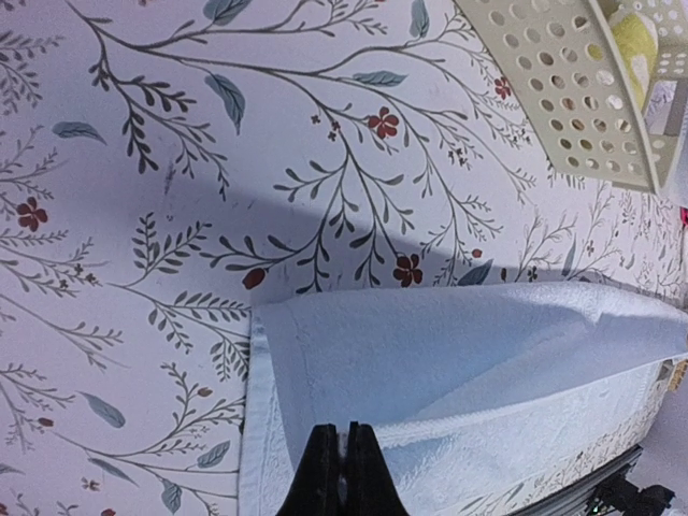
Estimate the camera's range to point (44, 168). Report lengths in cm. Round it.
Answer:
around 11 centimetres
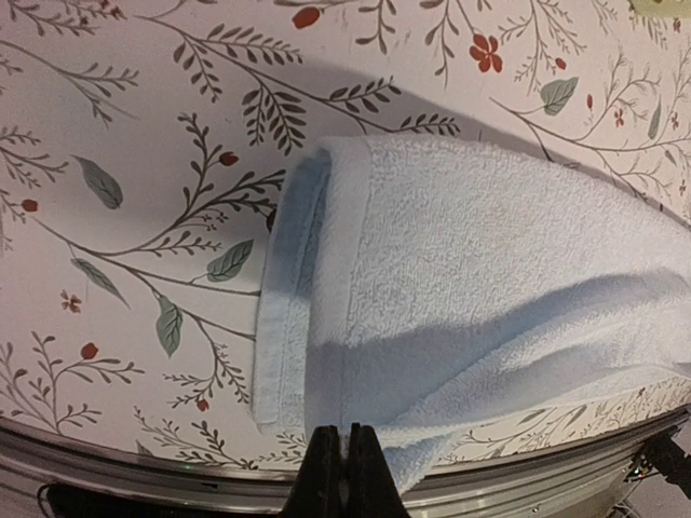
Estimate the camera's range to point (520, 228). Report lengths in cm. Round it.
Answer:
around 16 centimetres
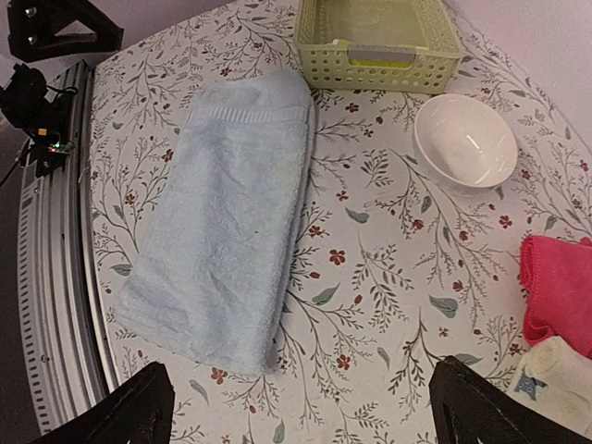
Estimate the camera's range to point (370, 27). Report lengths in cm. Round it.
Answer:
around 45 centimetres
